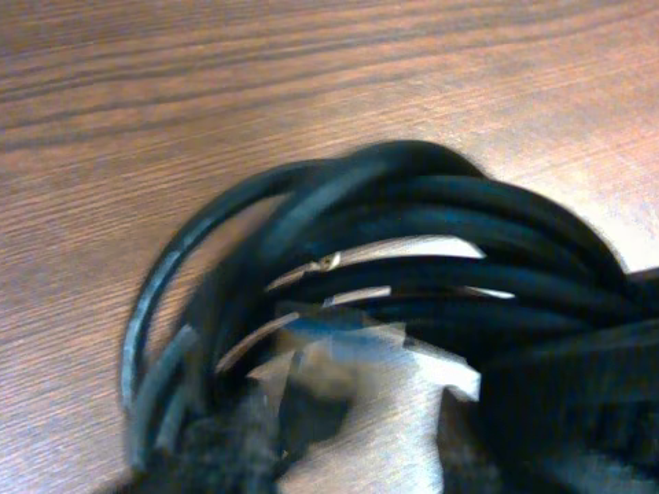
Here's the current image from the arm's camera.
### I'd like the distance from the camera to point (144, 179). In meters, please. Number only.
0.200

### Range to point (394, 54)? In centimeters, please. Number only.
22.5

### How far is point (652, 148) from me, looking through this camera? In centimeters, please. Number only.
27.3

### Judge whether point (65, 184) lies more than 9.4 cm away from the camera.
Yep

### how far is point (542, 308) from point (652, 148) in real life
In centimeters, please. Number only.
26.0

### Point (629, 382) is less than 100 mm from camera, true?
Yep

